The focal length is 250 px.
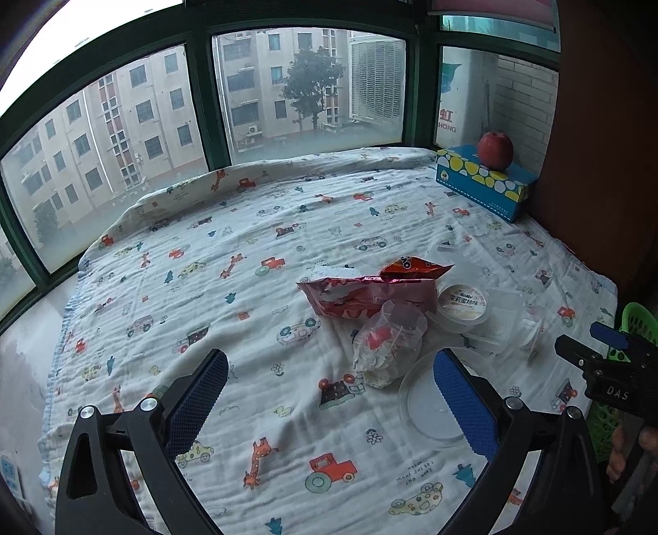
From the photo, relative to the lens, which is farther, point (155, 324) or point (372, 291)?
point (155, 324)

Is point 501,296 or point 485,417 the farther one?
point 501,296

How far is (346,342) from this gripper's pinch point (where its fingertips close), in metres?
0.141

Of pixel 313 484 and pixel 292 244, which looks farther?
pixel 292 244

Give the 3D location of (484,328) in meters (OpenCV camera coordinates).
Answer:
(0.190, 0.059, 0.263)

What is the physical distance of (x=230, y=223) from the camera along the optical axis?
0.453 metres

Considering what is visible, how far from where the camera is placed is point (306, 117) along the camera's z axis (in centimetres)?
55.4

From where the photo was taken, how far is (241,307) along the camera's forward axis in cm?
30.8

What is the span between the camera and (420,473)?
161mm

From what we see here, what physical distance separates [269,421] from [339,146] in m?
0.693

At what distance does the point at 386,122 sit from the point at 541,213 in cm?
53.2

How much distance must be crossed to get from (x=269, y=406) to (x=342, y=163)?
0.564 metres

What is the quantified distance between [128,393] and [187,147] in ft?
1.655

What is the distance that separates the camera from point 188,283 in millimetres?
344

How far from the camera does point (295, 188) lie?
21.25 inches

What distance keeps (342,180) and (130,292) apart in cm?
50.3

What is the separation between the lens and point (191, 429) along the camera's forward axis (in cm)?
6.8

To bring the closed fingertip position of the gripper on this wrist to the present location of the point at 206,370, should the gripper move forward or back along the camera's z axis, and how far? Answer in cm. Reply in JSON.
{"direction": "back", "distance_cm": 4.3}

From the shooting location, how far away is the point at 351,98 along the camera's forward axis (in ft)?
1.872

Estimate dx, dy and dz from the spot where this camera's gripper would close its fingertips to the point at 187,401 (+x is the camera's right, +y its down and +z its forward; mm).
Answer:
(-48, 7, -61)

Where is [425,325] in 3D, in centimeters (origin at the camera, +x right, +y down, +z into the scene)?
(8.6, 4.0, 21.1)

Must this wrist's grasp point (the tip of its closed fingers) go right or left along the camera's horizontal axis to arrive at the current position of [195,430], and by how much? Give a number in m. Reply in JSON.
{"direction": "left", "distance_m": 0.048}

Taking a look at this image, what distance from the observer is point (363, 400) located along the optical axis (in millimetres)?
219

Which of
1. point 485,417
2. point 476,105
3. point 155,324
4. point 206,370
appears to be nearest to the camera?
point 485,417

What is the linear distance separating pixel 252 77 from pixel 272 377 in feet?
1.954

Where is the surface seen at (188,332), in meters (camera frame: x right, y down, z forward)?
(-0.178, 0.066, 0.282)

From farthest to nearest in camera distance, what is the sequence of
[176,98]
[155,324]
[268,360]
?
[176,98] → [155,324] → [268,360]
